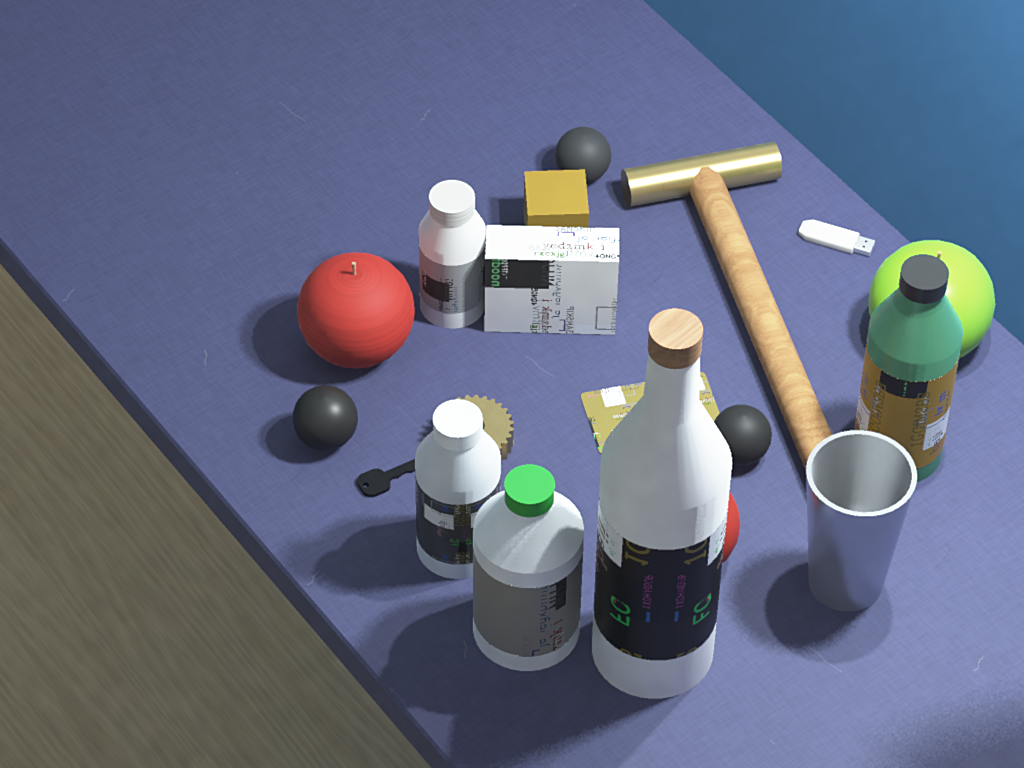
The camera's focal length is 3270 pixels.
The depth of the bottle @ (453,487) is 6.6 ft.
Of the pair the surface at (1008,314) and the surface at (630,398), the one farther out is the surface at (1008,314).
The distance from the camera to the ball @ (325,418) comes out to 6.9 ft.
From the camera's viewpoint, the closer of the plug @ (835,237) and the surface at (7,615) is the plug @ (835,237).
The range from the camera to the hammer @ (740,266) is 7.3 ft.
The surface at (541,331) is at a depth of 7.3 ft.
